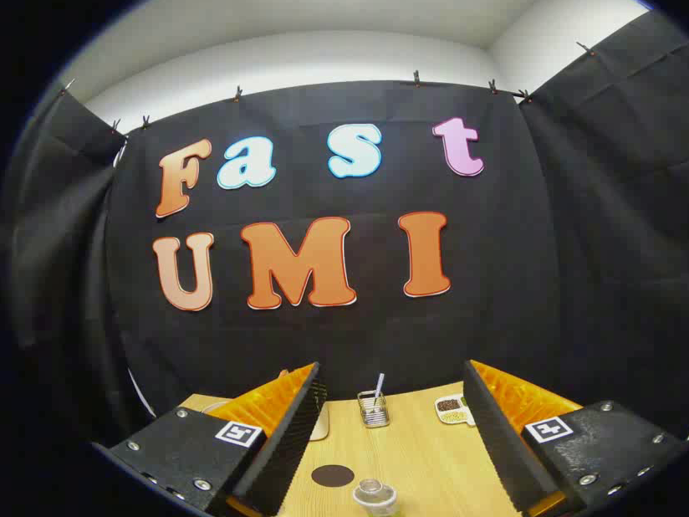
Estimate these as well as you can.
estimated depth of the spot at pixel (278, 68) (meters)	1.16
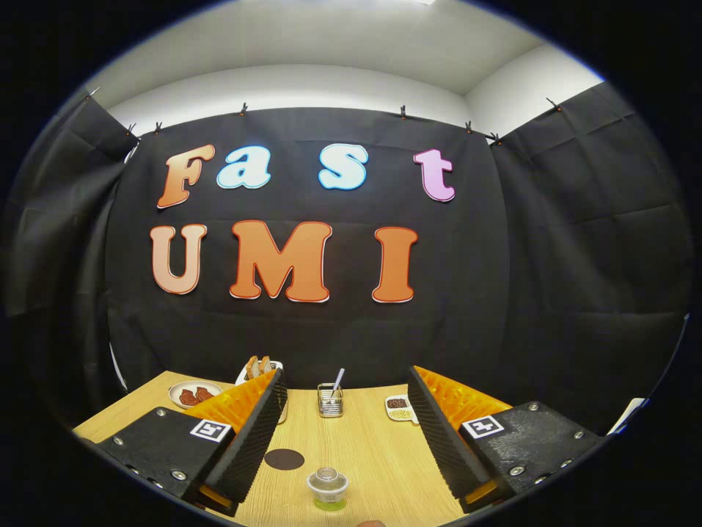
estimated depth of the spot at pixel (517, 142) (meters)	0.86
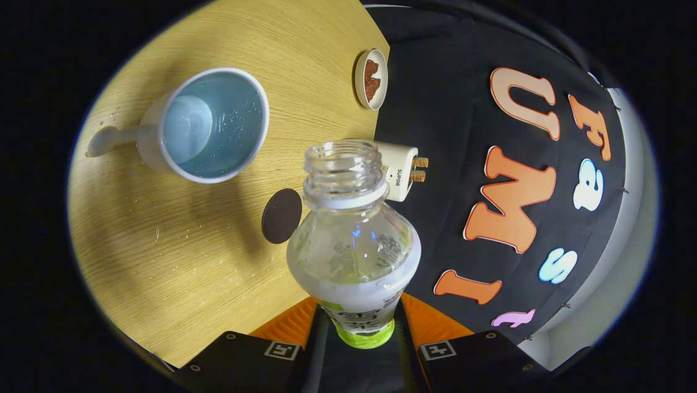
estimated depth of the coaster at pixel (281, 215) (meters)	0.36
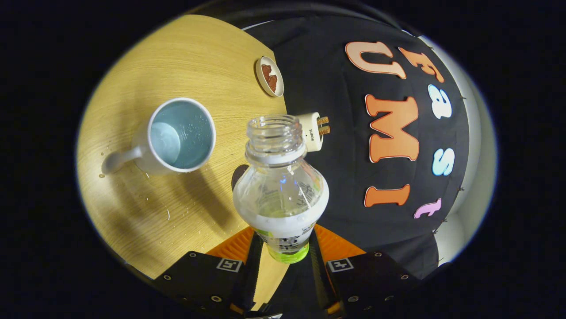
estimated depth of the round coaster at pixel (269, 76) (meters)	0.47
